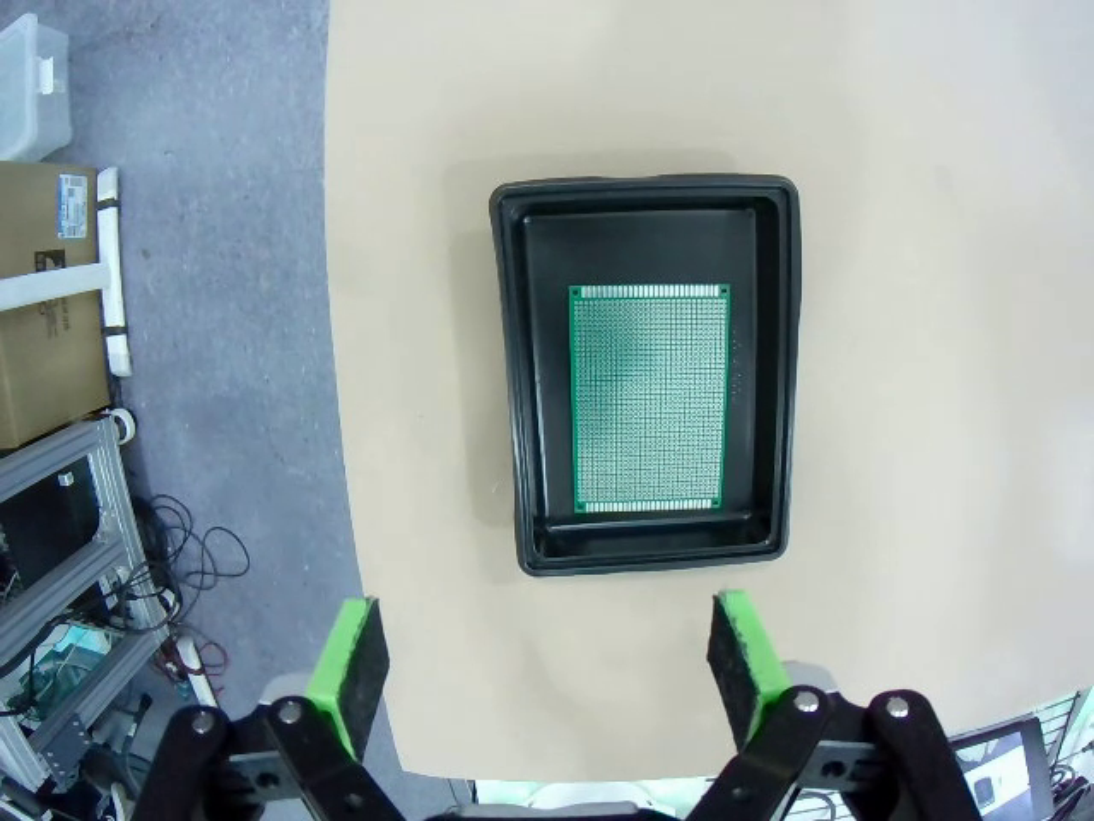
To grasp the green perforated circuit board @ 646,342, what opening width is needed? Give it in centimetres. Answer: 7.9 centimetres
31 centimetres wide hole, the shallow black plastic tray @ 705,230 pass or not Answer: yes
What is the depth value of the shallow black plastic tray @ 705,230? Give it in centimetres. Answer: 28.3 centimetres
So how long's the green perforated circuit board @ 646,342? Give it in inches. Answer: 4.7 inches
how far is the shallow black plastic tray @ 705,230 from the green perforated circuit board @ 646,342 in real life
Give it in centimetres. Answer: 6.3 centimetres
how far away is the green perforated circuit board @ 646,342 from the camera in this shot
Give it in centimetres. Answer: 30.1 centimetres
